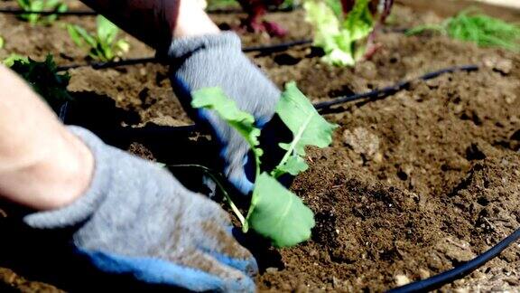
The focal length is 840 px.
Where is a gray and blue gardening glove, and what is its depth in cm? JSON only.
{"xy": [234, 83], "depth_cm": 92.3}
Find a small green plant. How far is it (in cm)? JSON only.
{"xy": [267, 189], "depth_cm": 82.8}
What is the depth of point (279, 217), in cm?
82.7
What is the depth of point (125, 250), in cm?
79.1
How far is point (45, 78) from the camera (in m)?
0.984
